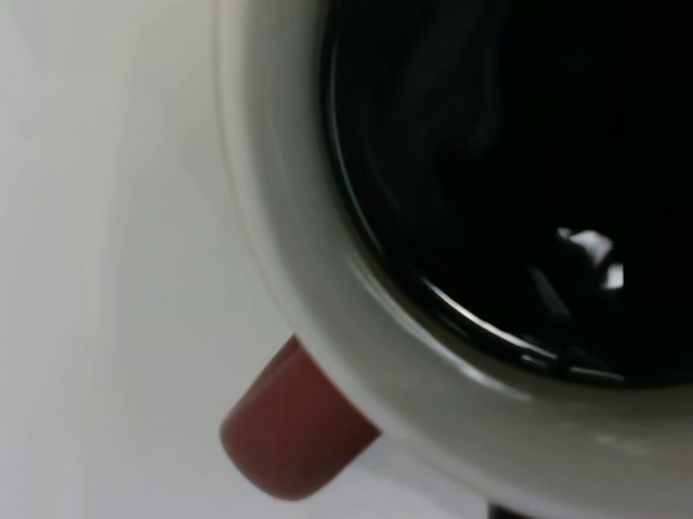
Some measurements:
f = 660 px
depth reading for the spot at 77,494 (millimeters) = 222
camera proximity the spot at 88,366 vs the spot at 172,40 = spot at 172,40
the spot at 169,119 → the spot at 172,40 length (millimeters) = 20
est. distance the spot at 77,494 to the spot at 139,207 (millimeters) = 103
depth reading for the spot at 25,163 (millimeters) = 195
